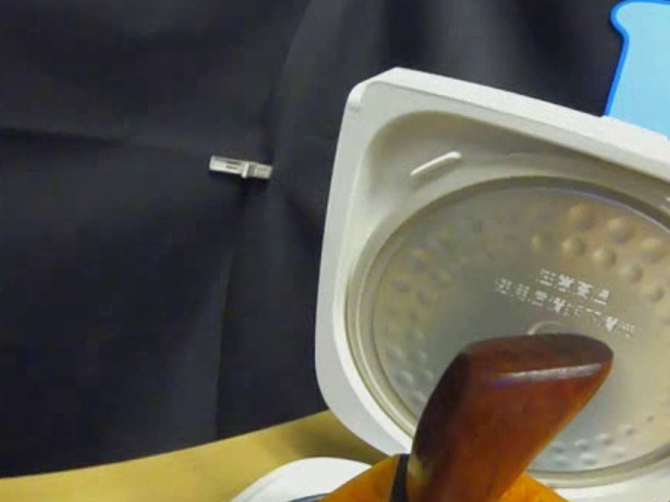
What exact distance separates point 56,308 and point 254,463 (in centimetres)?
61.8

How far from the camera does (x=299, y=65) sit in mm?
726

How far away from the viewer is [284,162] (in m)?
0.780

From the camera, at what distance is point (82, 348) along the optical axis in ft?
2.733

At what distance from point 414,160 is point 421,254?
0.049 m

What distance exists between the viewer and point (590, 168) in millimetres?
154

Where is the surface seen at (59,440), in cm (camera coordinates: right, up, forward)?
(-60.7, -43.7, 81.4)

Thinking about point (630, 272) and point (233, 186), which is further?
point (233, 186)

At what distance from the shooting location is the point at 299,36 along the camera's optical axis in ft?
2.347

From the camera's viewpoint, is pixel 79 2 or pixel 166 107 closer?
pixel 79 2

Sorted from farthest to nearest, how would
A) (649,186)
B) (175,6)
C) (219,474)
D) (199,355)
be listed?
(199,355) → (175,6) → (219,474) → (649,186)

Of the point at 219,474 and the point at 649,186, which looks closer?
the point at 649,186

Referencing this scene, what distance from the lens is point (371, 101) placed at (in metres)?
0.185

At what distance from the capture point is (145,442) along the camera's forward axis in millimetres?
932

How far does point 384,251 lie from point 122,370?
85.2 centimetres

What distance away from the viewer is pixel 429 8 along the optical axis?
58.7 cm

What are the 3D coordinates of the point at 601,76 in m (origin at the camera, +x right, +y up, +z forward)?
(0.306, 0.241, 0.471)

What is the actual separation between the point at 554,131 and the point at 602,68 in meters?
0.443

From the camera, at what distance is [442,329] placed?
225mm

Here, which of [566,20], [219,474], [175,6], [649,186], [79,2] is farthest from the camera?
[175,6]

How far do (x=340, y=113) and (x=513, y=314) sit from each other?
567 millimetres

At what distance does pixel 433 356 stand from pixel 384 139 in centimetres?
12.4

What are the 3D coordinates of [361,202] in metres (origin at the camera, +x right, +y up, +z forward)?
(0.011, 0.024, 0.214)
